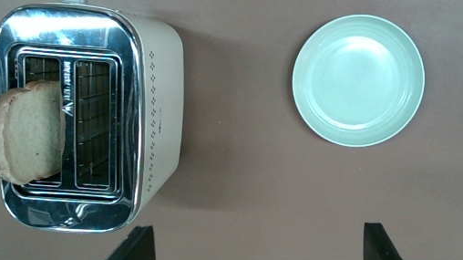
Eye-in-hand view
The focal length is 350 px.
Is the toaster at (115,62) found on the right side of the jaws from the camera's view?
Nope.
How far do the fingertips need to slide left or right to match up with the slice at (26,117) in cm?
Left 24.7 centimeters.
Suppose you drive the end effector forward by 43 centimeters. Would you still come up short of the slice at (26,117)?
Nope.
Along the approach vector, what's the offset from the TCP to the toaster in cm?
Approx. 20.5 centimeters.
On the wrist camera, does the arm need to shift up or down to be pointed dead at the slice at (26,117)?
Up.
